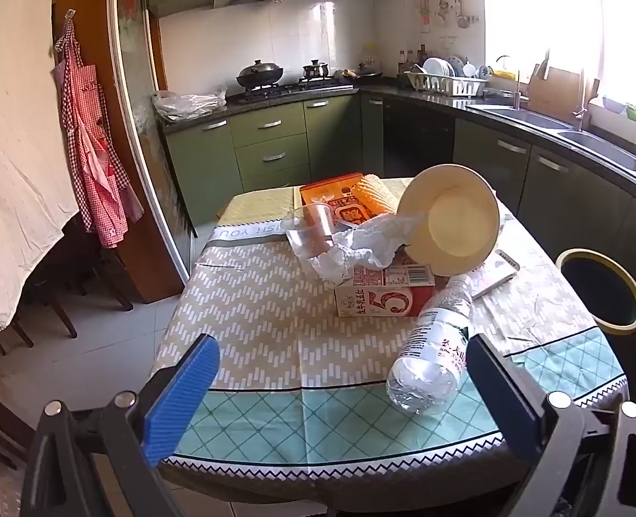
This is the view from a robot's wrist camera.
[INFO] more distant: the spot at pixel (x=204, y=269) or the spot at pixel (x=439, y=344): the spot at pixel (x=204, y=269)
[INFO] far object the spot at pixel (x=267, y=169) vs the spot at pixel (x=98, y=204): the spot at pixel (x=267, y=169)
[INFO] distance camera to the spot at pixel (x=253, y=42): 174.7 cm
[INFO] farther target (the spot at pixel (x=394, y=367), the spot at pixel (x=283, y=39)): the spot at pixel (x=283, y=39)
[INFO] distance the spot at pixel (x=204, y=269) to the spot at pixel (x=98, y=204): 89.5 cm
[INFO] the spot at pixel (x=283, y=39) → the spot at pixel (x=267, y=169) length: 108.2 cm
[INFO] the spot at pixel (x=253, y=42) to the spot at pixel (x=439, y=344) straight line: 234.2 cm
